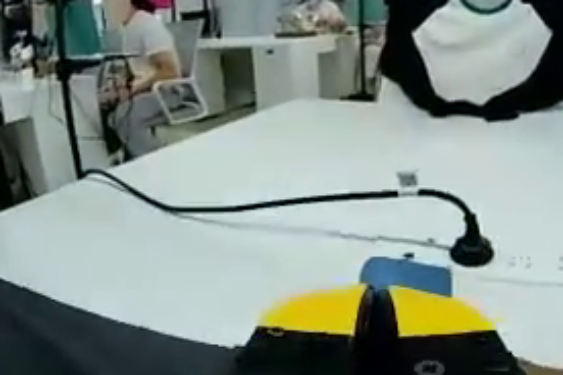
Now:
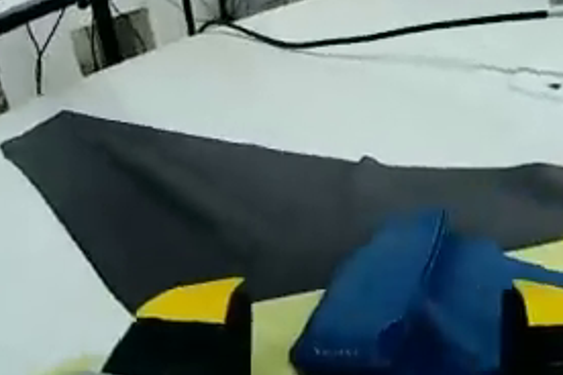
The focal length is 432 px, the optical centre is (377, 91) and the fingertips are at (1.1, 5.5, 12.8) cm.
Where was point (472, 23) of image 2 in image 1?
[330, 199]
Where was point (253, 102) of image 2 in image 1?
[140, 276]
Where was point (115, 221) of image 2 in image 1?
out of view
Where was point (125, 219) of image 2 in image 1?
out of view
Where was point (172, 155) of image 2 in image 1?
[74, 330]
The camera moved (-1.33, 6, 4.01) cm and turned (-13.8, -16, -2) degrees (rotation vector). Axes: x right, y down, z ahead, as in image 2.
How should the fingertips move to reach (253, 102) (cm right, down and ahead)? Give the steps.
Same point in image 1: (140, 276)
Lens distortion: too large to triangulate
Estimated depth ≈ 33.7 cm
Right of the camera ≈ -9.9 cm
Down from the camera ≈ 0.9 cm
Offset = (right, down, depth) - fingertips = (-9.9, 0.9, 33.7) - (1.1, 5.5, 12.8) = (-11.0, -4.6, 20.9) cm
Between the fingers? no
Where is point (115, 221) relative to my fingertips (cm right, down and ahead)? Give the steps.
Same point in image 1: out of view, so can't triangulate
Estimated depth ≈ 19.8 cm
Right of the camera ≈ -14.4 cm
Down from the camera ≈ 7.1 cm
Offset = (right, down, depth) - fingertips = (-14.4, 7.1, 19.8) - (1.1, 5.5, 12.8) = (-15.5, 1.6, 7.0) cm
Between the fingers? no
